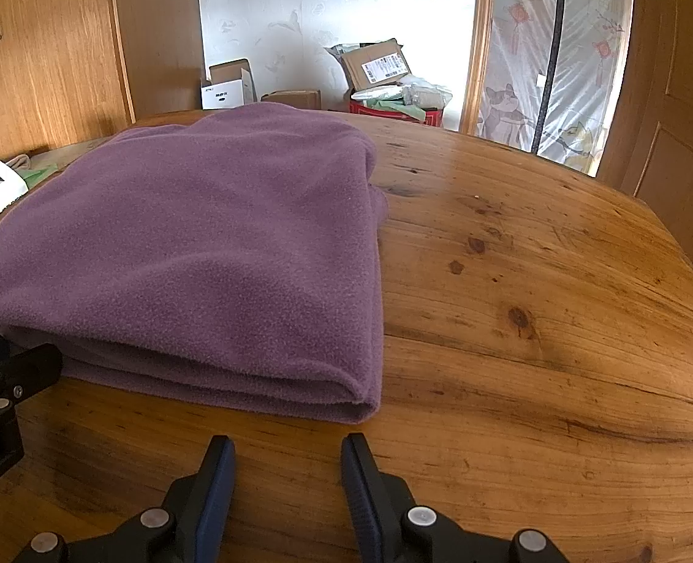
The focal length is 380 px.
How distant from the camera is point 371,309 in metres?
0.136

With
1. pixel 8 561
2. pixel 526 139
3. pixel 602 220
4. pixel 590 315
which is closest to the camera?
pixel 8 561

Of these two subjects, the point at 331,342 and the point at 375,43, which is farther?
the point at 375,43

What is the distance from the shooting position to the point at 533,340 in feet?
0.594

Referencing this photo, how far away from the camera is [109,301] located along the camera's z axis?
0.115 meters

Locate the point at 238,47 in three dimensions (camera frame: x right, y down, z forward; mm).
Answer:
(-352, -896, 1177)

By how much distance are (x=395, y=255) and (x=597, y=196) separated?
34.5 centimetres

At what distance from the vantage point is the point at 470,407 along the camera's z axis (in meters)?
0.146

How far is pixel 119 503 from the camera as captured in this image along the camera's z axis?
0.095 meters

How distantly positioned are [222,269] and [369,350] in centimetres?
5.9

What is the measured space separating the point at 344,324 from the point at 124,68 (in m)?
0.977

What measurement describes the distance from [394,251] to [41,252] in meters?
0.190

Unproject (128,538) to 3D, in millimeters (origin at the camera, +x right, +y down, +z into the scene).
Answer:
(-44, 51, 54)

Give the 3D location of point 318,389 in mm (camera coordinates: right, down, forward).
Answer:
(-9, 35, 120)

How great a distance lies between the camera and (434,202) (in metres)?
0.285

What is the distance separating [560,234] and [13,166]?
1.071 meters

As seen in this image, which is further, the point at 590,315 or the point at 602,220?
the point at 602,220

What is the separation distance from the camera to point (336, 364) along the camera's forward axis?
11.7 cm

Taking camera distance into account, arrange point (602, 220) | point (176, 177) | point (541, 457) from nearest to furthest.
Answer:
1. point (541, 457)
2. point (176, 177)
3. point (602, 220)

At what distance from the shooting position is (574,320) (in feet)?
0.651

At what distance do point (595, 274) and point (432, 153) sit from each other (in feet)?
0.683

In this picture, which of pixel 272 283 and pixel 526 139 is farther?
pixel 526 139

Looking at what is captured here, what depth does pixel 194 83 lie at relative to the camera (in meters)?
1.133
